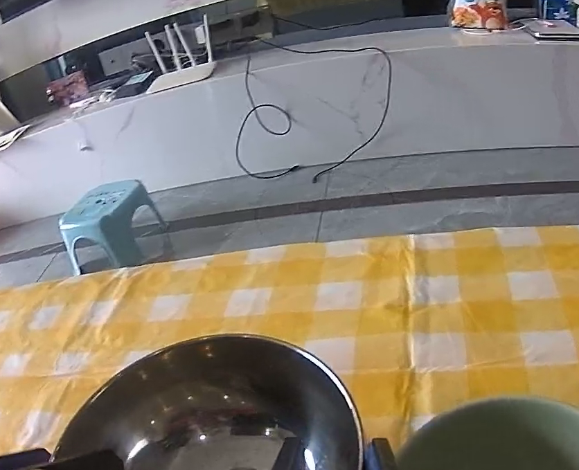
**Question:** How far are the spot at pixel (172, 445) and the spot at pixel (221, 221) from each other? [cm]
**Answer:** Roughly 110.9 centimeters.

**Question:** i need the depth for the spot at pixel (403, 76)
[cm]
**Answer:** I'd say 122.8 centimeters.

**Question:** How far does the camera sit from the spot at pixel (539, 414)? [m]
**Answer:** Depth: 0.166 meters.

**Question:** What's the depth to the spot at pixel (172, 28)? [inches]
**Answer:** Its depth is about 57.3 inches.

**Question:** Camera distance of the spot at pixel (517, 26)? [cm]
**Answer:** 124.1 centimeters, roughly.

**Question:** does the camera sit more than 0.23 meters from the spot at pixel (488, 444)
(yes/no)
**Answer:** no

